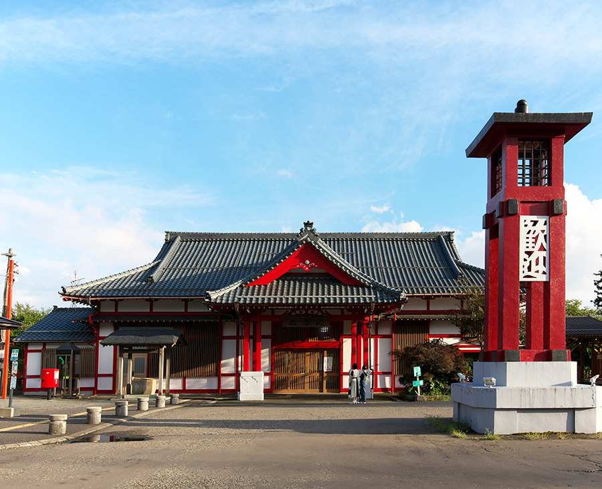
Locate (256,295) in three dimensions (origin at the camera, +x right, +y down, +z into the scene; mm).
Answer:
(-1532, 1762, 18609)

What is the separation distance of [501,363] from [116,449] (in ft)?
24.2

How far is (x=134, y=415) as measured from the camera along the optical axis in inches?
572

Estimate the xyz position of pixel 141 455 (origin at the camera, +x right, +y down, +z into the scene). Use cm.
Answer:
(-264, 349, 894)

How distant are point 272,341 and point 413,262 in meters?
8.20

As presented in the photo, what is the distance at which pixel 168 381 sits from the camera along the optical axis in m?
20.8

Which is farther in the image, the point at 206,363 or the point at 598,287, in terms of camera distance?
the point at 598,287

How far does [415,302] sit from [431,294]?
0.95m

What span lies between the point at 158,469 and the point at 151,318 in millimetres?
14281

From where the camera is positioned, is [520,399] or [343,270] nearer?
[520,399]

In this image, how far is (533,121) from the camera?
11.0 metres

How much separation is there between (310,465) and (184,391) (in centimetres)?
1479

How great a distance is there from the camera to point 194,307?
22266 mm

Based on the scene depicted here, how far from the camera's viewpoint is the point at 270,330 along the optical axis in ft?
71.6

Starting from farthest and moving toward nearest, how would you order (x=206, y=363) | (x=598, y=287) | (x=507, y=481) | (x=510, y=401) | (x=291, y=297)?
(x=598, y=287), (x=206, y=363), (x=291, y=297), (x=510, y=401), (x=507, y=481)

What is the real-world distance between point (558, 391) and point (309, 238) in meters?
11.1

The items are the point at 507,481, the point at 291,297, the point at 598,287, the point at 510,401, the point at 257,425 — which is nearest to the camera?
the point at 507,481

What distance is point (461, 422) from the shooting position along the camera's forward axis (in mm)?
11477

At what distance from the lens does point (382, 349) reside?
2225cm

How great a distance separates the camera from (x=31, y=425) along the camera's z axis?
12578 mm

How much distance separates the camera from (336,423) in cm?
1243

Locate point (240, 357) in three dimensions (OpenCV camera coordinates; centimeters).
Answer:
(-246, 457, 2194)
